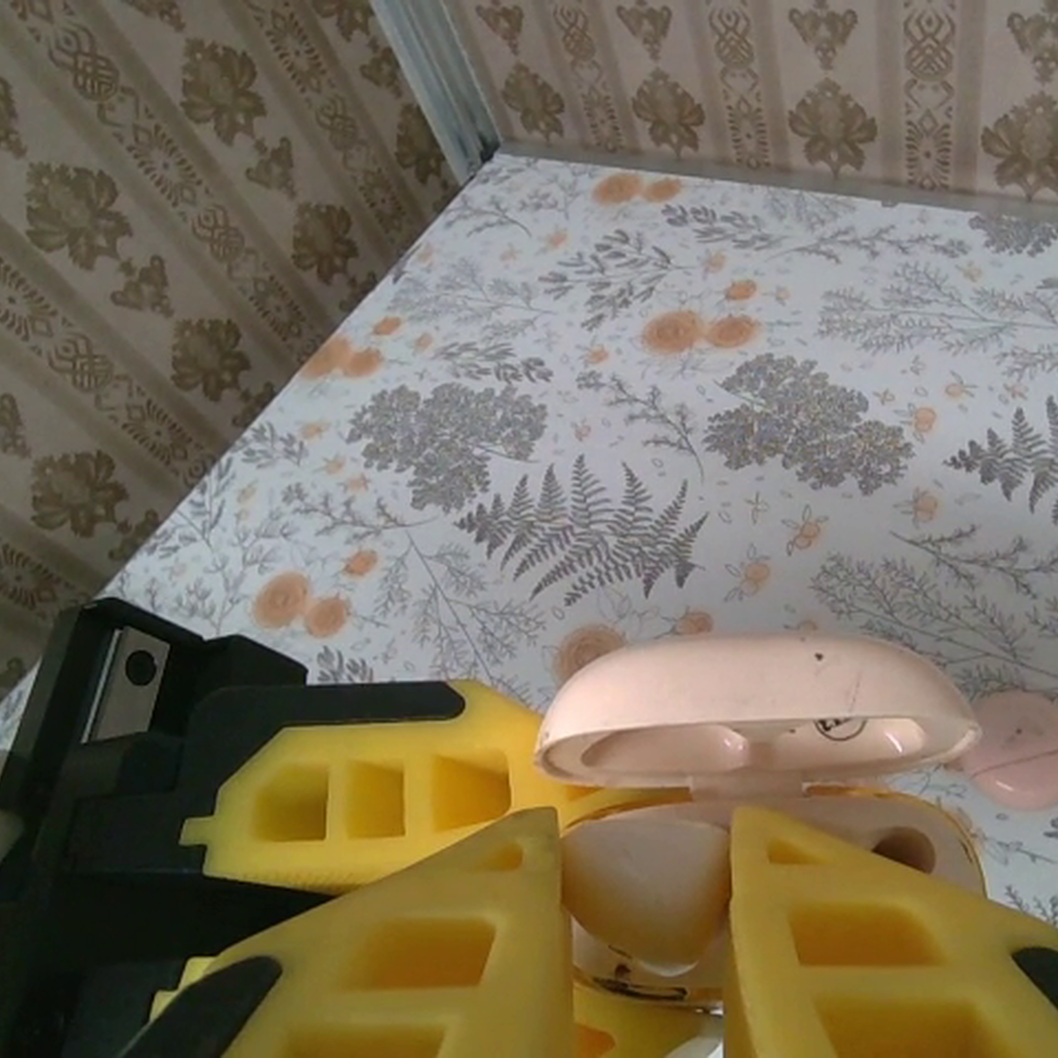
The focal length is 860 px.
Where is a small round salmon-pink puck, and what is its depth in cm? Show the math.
Location: (1026, 761)
Edges: (1012, 805), (1042, 696)
Span in the image = √((1042 - 1012)² + (805 - 696)²) = 113 px
Actual span ≈ 4.7 cm
Distance = focal length · actual span / span in the image = 860 · 4.7 / 113 = 35.8 cm
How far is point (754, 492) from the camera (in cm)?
48.7
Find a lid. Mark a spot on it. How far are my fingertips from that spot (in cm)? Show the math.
Where the fingertips would meet: pixel (643, 856), depth ≈ 9.3 cm
Lid: pixel (702, 710), depth ≈ 9.6 cm
Ahead = object depth - fingertip depth = 9.6 - 9.3 = 0.3 cm
Right of the fingertips ≈ 0.7 cm
Down from the fingertips ≈ -1.5 cm
Distance = √(ahead² + right² + down²) = √(0.3² + 0.7² + (-1.5)²) = 1.7 cm
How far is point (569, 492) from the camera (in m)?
0.524
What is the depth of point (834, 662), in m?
0.099
